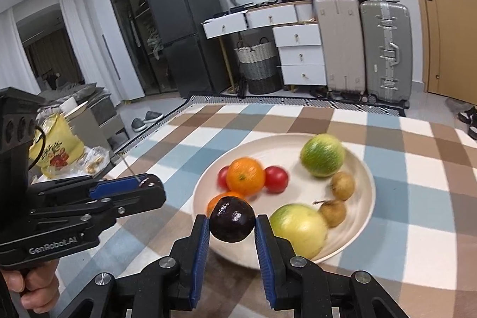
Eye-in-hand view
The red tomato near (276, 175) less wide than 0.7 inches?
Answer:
Nope
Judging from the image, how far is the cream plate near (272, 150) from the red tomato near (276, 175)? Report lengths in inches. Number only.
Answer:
3.7
